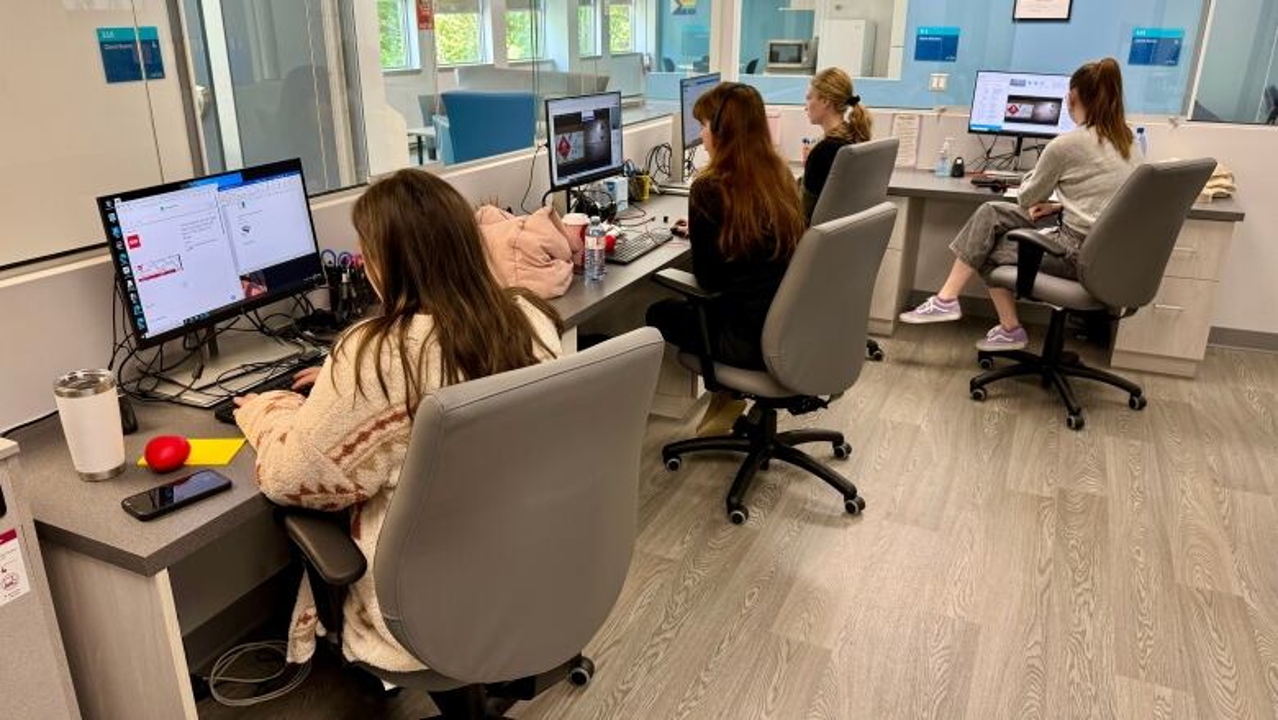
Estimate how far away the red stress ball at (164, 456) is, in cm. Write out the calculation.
Opposite edges: (143, 454), (190, 454)
Actual span ≈ 8.0 cm
Apparent span = 190 - 143 = 47 px
Focal length ≈ 930 px
Distance from the camera = focal length · actual span / apparent span = 930 · 8.0 / 47 = 158.3 cm
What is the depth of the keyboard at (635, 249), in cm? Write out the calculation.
Opposite edges: (606, 263), (669, 231)
Actual span ≈ 23.4 cm
Apparent span = √((669 - 606)² + (263 - 231)²) = 71 px
Distance from the camera = focal length · actual span / apparent span = 930 · 23.4 / 71 = 306.5 cm
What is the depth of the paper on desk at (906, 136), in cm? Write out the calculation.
Opposite edges: (907, 112), (903, 167)
Actual span ≈ 26.9 cm
Apparent span = √((907 - 903)² + (167 - 112)²) = 55 px
Distance from the camera = focal length · actual span / apparent span = 930 · 26.9 / 55 = 454.9 cm
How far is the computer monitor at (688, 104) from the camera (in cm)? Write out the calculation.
Opposite edges: (700, 74), (700, 145)
Actual span ≈ 31.3 cm
Apparent span = 145 - 74 = 71 px
Distance from the camera = focal length · actual span / apparent span = 930 · 31.3 / 71 = 410.0 cm
